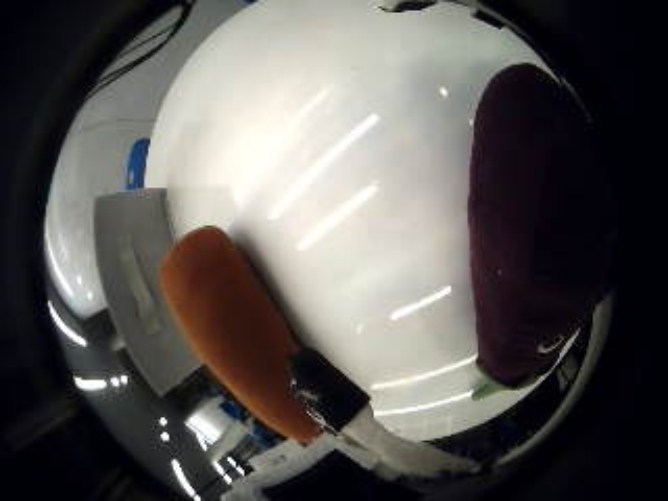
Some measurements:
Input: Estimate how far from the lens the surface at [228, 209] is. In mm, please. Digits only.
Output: 129
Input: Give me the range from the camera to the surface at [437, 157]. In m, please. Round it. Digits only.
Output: 0.06
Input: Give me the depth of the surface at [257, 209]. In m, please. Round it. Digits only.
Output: 0.12
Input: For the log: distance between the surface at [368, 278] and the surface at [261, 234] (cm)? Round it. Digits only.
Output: 9
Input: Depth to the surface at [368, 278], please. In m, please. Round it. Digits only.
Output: 0.09
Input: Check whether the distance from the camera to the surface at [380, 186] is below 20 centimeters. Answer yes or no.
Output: yes
